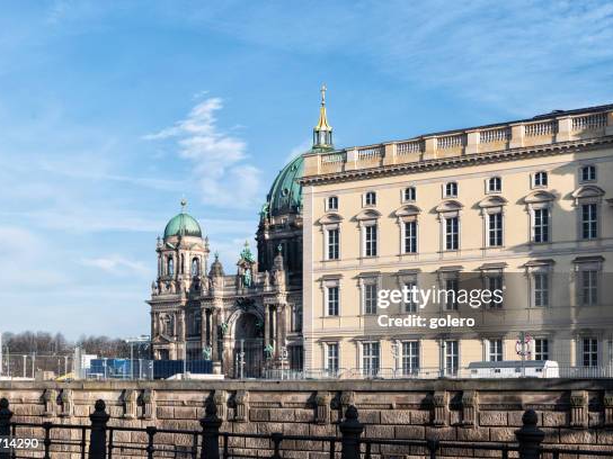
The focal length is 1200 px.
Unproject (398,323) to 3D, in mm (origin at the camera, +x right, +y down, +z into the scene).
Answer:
(5794, 5936, 75897)

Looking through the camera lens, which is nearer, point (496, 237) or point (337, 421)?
point (337, 421)

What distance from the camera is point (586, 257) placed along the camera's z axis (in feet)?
227

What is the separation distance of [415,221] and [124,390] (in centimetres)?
3315

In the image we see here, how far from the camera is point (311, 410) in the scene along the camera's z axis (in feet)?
131

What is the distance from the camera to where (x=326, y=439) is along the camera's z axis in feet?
66.4

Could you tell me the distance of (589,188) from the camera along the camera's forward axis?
2734 inches

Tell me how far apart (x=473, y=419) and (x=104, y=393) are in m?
18.4

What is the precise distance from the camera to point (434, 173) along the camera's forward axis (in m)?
75.8

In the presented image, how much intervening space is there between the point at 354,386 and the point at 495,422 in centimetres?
528

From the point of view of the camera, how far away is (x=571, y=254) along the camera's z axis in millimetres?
69933

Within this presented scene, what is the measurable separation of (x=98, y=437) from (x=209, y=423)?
3450 millimetres

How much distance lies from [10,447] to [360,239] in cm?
5251

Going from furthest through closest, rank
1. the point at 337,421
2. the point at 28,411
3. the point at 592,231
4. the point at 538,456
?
the point at 592,231, the point at 28,411, the point at 337,421, the point at 538,456

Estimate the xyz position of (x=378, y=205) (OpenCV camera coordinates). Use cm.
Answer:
(467, -158, 7852)

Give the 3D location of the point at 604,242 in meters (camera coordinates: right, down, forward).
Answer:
(17.01, 0.74, 68.69)

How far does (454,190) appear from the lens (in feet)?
246

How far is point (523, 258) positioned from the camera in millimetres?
71736

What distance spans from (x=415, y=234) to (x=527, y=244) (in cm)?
798

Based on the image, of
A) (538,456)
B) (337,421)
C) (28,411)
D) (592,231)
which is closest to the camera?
(538,456)

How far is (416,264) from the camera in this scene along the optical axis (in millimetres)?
76214

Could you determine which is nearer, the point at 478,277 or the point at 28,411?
the point at 28,411

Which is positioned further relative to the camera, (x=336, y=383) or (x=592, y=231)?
(x=592, y=231)
